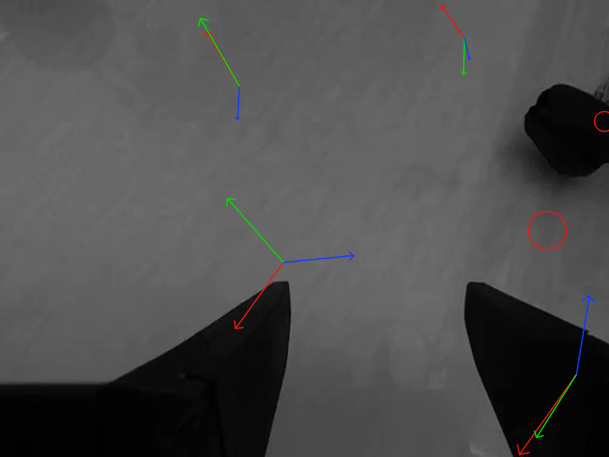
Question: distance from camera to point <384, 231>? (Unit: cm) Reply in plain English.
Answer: Point <384, 231> has a depth from the camera of 19.5 cm.

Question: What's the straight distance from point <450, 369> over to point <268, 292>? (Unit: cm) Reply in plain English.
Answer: Point <450, 369> and point <268, 292> sit about 11.2 cm from each other.

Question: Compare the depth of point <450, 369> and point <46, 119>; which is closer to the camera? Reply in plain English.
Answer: Out of point <450, 369> and point <46, 119>, closest to the camera is point <450, 369>.

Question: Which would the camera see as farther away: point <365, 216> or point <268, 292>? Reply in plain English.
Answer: Comparing point <365, 216> with point <268, 292>, the object at greater depth is point <365, 216>.

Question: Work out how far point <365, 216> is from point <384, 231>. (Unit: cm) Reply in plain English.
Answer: The estimated distance from point <384, 231> to point <365, 216> is 1.2 cm.

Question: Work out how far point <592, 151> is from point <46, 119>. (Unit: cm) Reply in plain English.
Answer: As the crow flies, point <592, 151> to point <46, 119> is 26.5 cm.

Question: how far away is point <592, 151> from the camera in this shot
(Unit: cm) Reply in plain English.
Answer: Relative to the camera, point <592, 151> sits at a depth of 17.5 cm.

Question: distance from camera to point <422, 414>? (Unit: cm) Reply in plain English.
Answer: Point <422, 414> is at a depth of 16.6 cm.

